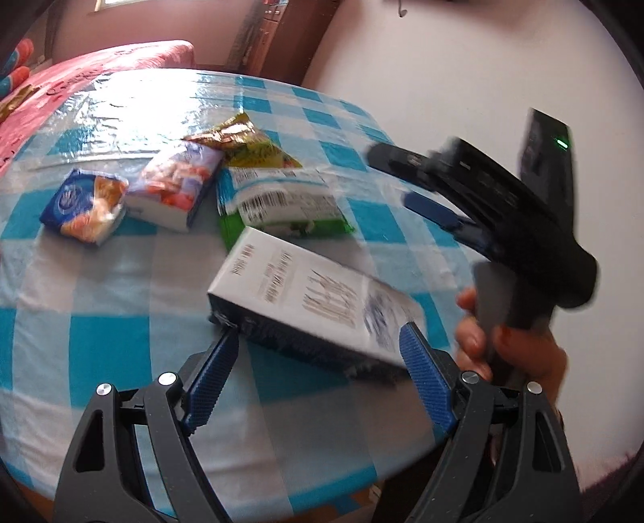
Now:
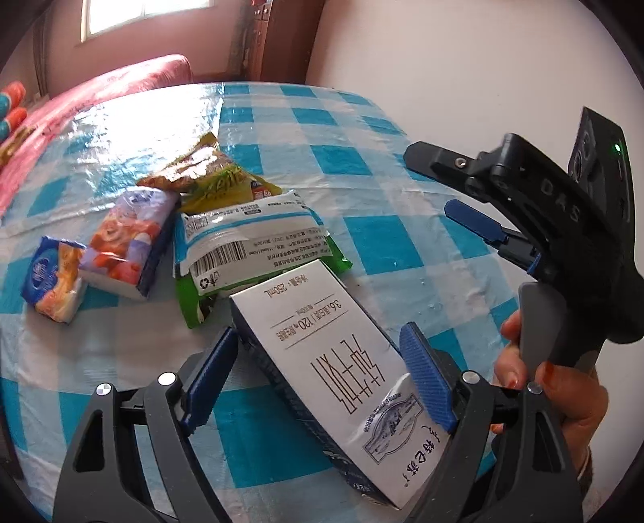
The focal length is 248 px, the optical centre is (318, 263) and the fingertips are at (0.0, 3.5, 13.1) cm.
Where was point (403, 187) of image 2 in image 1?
[391, 185]
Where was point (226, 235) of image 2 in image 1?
[272, 186]
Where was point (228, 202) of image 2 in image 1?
[266, 166]
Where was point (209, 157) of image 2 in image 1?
[249, 130]
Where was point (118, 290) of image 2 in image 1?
[159, 220]
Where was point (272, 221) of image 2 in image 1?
[304, 184]
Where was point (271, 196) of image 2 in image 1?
[298, 169]
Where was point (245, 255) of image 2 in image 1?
[286, 203]
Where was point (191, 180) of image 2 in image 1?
[240, 143]
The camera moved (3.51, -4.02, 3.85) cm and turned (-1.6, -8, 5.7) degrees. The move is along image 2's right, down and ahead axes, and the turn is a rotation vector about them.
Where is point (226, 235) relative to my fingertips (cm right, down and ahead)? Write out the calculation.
Match in image 1: (272, 186)
Lens distortion: small
Corrected for the turn = (272, 186) rotated by (1.6, 8, -5.7) degrees = (299, 183)
Parallax in x = 299 - 226 = 73 px
Pixels from centre = 299 - 318 = -19 px
Depth = (focal length · move right - pixels from centre · move ahead) / parallax = (248 · 3.51 - (-19) · 3.85) / 73 = (870.48 - (-73.15)) / 73 = 943.63 / 73 = 12.9 cm
Right of the camera ≈ -5.1 cm
Down from the camera ≈ -1.5 cm
Offset = (right, down, depth) - fingertips = (-5.1, -1.5, 12.9) - (0.0, 3.5, 13.1) = (-5.1, -5.0, -0.2) cm
Would closing now pinch that exact spot? no
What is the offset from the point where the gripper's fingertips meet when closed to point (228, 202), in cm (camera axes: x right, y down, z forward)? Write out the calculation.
Match in image 1: (266, 166)
Lens distortion: small
Corrected for the turn = (266, 166) rotated by (1.6, 8, -5.7) degrees = (291, 164)
Parallax in x = 291 - 228 = 63 px
Pixels from centre = 291 - 318 = -27 px
Depth = (focal length · move right - pixels from centre · move ahead) / parallax = (248 · 3.51 - (-27) · 3.85) / 63 = (870.48 - (-103.95)) / 63 = 974.43 / 63 = 15.5 cm
Right of the camera ≈ -6.1 cm
Down from the camera ≈ -4.1 cm
Offset = (right, down, depth) - fingertips = (-6.1, -4.1, 15.5) - (0.0, 3.5, 13.1) = (-6.1, -7.6, 2.4) cm
Would closing now pinch that exact spot? no
